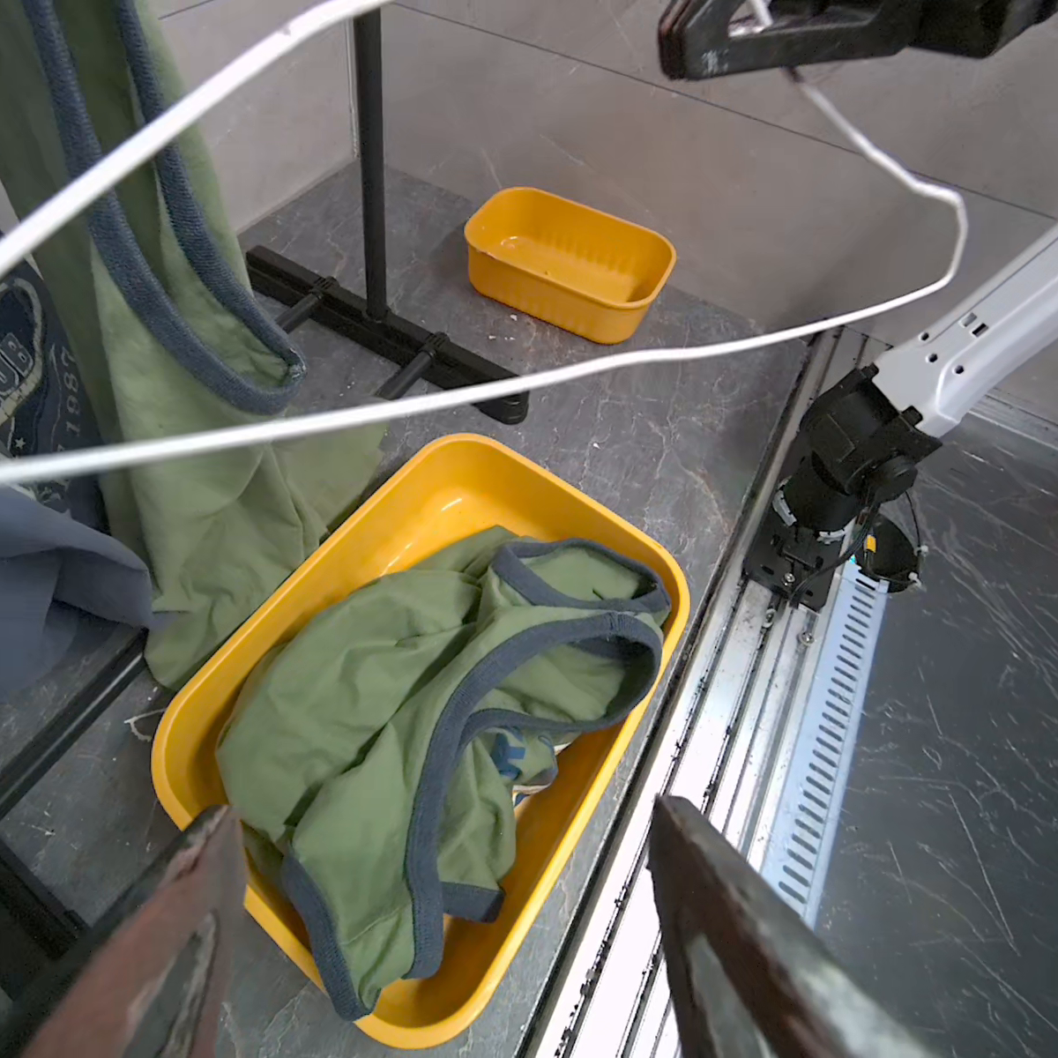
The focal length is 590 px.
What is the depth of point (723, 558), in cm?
55.7
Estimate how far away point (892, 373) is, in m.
0.44
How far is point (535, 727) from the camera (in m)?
0.39
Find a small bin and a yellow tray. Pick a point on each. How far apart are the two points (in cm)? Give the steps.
Small bin: at (561, 258), depth ≈ 80.0 cm
Yellow tray: at (466, 487), depth ≈ 54.7 cm
Gap across the image ≈ 32.5 cm
Depth gap = 80.0 - 54.7 = 25.3 cm
Straight-line distance = sqrt(gap across the image^2 + depth gap^2) = sqrt(32.5^2 + 25.3^2) = 41.2 cm
